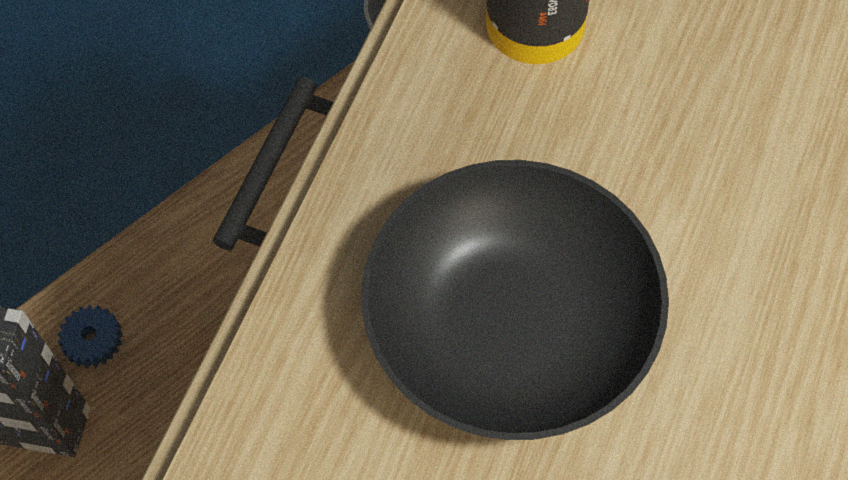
At what distance from the camera does the gear at (86,326) appear? (in cm) 99.0cm
Between the surface at (179,429) and the surface at (3,365), what's closest to the camera? the surface at (179,429)
What's the distance to the bowl at (514,299) from the camera position? (in cm) 60.3cm
farther from camera: the surface at (67,448) or the surface at (231,2)? the surface at (231,2)
